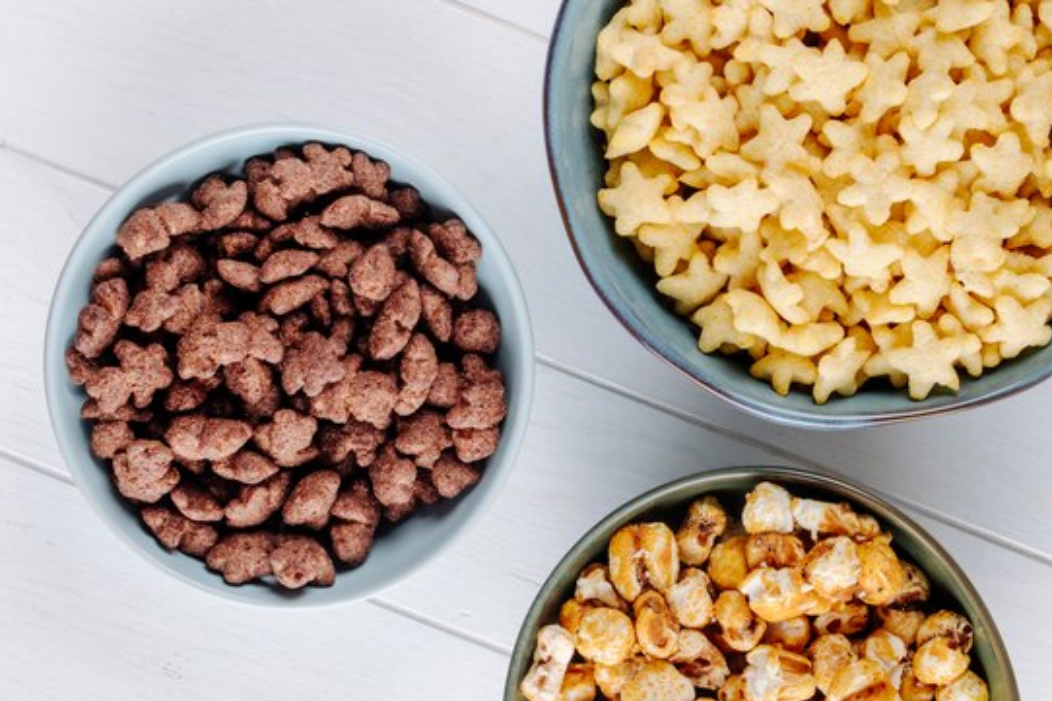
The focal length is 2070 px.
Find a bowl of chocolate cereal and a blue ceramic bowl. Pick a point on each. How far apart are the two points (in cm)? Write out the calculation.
Bowl of chocolate cereal: at (290, 366), depth ≈ 54.1 cm
Blue ceramic bowl: at (400, 536), depth ≈ 56.3 cm
Offset in the image plane ≈ 5.3 cm
Depth offset = 56.3 - 54.1 = 2.2 cm
Straight-line distance = sqrt(offset in the image plane^2 + depth offset^2) = sqrt(5.3^2 + 2.2^2) = 5.7 cm
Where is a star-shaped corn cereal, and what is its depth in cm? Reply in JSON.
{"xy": [775, 329], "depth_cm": 52.4}
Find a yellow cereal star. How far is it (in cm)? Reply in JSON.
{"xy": [827, 78], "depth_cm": 51.7}
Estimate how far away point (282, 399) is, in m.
0.55
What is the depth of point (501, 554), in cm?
60.3
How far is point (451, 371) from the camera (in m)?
0.55
